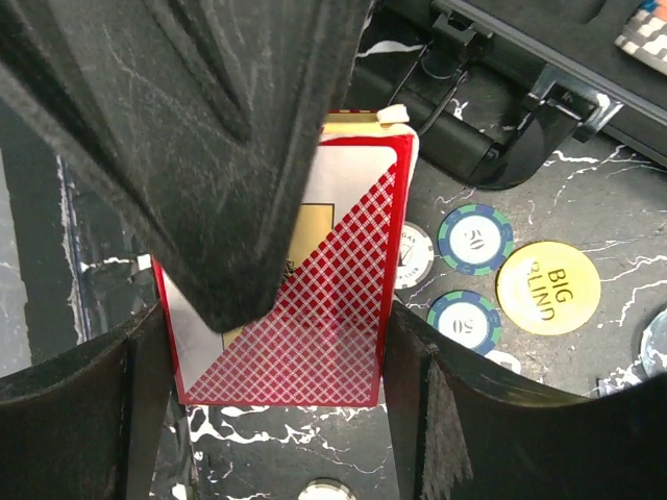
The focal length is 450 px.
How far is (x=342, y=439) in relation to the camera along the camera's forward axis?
281mm

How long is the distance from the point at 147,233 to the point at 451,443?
0.203 feet

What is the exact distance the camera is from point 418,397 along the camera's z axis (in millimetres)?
95

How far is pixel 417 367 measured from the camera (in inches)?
3.78

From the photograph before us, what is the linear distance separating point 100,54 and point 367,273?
78 millimetres

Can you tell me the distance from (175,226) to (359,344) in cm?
7.2

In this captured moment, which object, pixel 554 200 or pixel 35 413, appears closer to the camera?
pixel 35 413

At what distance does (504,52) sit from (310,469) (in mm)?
261

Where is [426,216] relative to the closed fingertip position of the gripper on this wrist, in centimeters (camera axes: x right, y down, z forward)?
(7.2, -3.9, 11.8)

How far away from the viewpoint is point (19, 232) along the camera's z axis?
33.3 cm

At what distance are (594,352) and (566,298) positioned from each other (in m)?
0.03

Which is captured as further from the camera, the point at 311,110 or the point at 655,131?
the point at 655,131

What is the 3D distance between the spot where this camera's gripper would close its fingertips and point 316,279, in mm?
33

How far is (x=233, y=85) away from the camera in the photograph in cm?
6.7

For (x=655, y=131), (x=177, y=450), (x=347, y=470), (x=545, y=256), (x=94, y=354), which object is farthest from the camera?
(x=177, y=450)

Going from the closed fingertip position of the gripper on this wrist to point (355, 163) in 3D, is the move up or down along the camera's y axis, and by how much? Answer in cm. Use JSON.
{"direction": "up", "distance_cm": 3.9}

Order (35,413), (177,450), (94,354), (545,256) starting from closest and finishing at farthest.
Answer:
(35,413), (94,354), (545,256), (177,450)

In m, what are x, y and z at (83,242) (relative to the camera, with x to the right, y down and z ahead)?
(-0.184, -0.006, 0.321)

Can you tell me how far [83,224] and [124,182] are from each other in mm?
292

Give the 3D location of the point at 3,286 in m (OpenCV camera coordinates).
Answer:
(-0.262, 0.029, 0.338)

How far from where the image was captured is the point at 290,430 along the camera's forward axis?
288 millimetres

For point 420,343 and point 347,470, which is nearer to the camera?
point 420,343

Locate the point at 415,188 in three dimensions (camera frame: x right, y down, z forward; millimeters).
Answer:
(47, -36, 267)

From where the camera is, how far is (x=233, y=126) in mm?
69

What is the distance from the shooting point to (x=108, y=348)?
0.304 ft

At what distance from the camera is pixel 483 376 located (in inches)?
3.23

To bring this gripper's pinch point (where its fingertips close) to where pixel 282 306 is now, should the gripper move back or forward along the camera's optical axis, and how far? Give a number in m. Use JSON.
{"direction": "back", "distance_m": 0.024}
